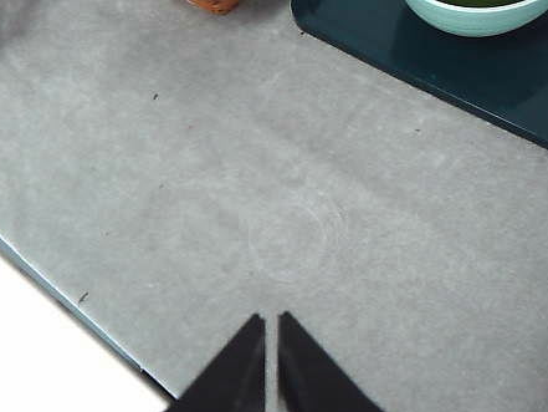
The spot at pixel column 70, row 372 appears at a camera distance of 14 inches.
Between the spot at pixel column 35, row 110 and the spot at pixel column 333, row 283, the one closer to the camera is the spot at pixel column 333, row 283.
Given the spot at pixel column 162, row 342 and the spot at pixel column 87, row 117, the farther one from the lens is the spot at pixel column 87, row 117.
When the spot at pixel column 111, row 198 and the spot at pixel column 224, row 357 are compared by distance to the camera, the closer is the spot at pixel column 224, row 357.
